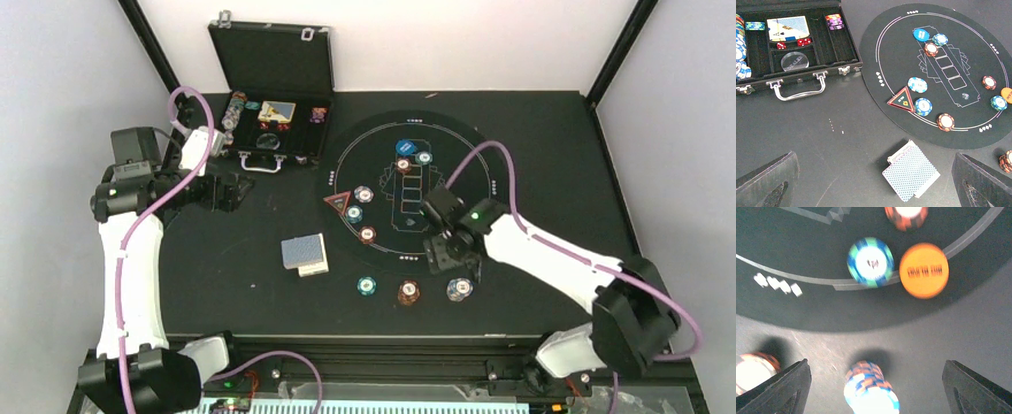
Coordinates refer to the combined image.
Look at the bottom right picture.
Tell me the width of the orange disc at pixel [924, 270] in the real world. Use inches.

1.9

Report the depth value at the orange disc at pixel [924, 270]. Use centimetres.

16.3

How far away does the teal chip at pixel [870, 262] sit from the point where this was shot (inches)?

6.0

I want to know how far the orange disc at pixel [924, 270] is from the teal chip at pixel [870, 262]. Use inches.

2.1

